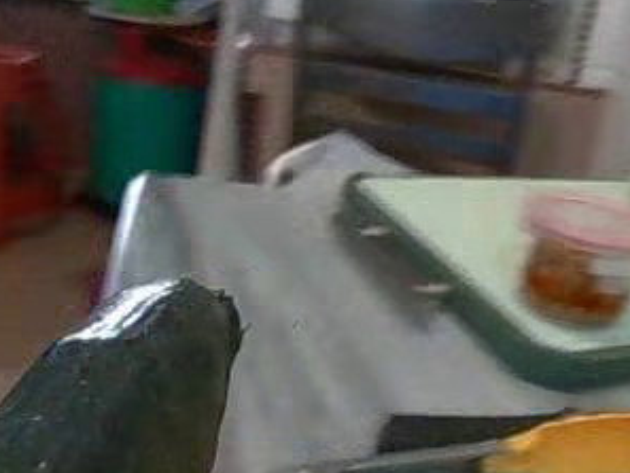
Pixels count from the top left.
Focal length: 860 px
1. I want to know how far the surface at (x=410, y=202) is from the camera.
627 millimetres
2. Need to know how much deeper the surface at (x=138, y=236) is than the surface at (x=111, y=469).
493 millimetres
3. Length of the straight line joining the surface at (x=486, y=266) and the surface at (x=138, y=236)?
220 millimetres
4. what depth is the surface at (x=300, y=278) at
531 millimetres
5. Camera-to-surface at (x=308, y=274) range?
539 millimetres
